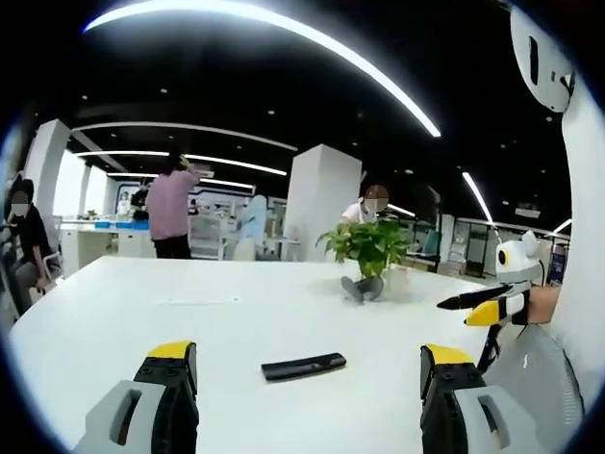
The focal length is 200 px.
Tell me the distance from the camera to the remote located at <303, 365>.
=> 28.2 cm
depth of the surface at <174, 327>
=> 33.9 cm
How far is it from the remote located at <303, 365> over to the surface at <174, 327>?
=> 28.9 cm
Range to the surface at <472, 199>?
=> 351.2 cm
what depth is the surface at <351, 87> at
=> 177.5 cm
